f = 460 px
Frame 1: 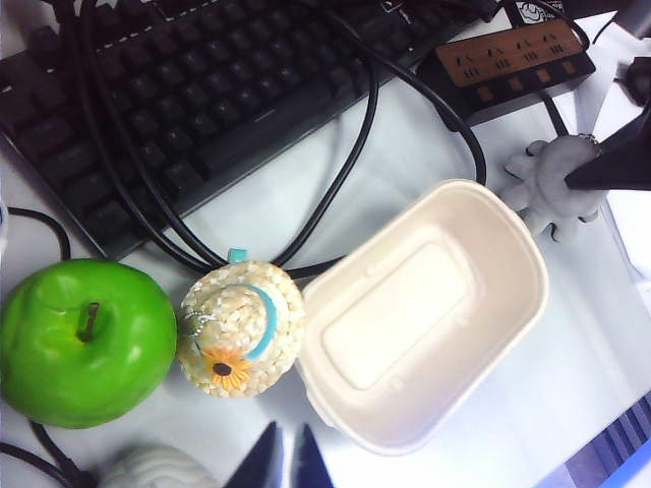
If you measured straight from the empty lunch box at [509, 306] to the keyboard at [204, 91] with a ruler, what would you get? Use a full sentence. The real-world distance between the empty lunch box at [509, 306] and the keyboard at [204, 91] is approximately 272 mm.
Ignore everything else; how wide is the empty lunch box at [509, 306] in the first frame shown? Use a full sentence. To grasp the empty lunch box at [509, 306] in the first frame shown, the gripper must open about 119 mm.
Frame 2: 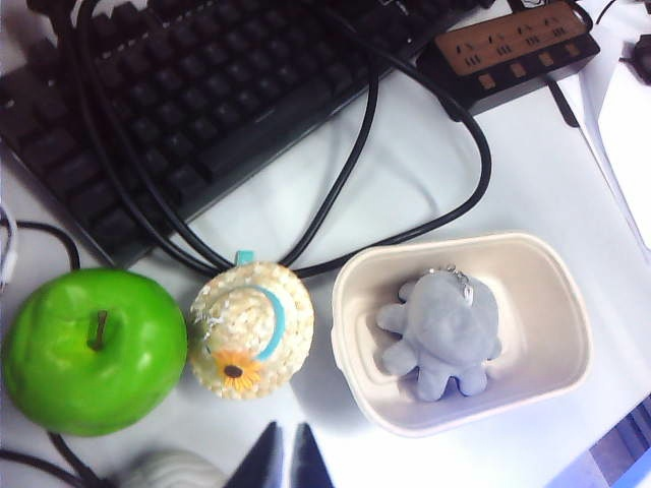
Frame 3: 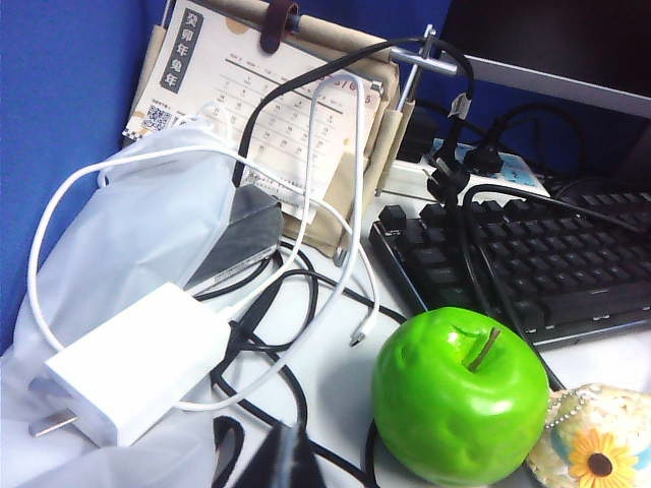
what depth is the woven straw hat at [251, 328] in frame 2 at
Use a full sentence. The distance between the camera and the woven straw hat at [251, 328] in frame 2 comes out to 232 mm.
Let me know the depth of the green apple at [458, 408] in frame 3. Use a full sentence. From the lens, the green apple at [458, 408] in frame 3 is about 193 mm away.
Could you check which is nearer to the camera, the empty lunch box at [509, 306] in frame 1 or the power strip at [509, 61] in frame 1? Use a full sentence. Of the power strip at [509, 61] in frame 1 and the empty lunch box at [509, 306] in frame 1, the one nearer the lens is the empty lunch box.
